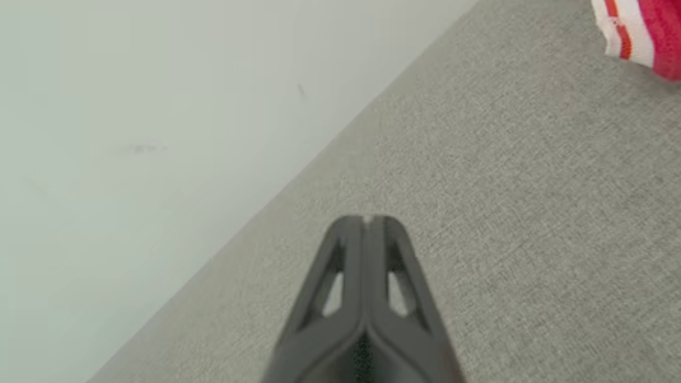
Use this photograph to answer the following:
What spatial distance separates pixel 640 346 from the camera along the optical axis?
187mm

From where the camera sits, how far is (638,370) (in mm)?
184

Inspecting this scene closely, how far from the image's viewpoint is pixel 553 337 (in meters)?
0.208

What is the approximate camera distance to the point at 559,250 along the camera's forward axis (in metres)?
0.223

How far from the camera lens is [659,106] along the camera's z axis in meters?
0.221
